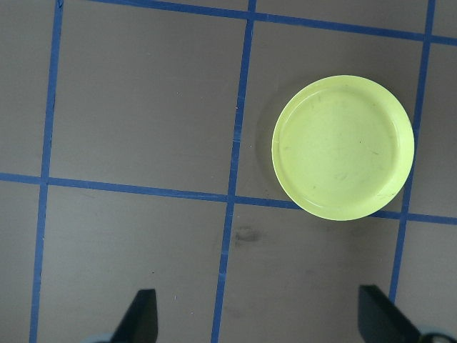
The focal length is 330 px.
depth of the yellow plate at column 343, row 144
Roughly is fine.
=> 17 inches
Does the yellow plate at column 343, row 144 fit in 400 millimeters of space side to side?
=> yes
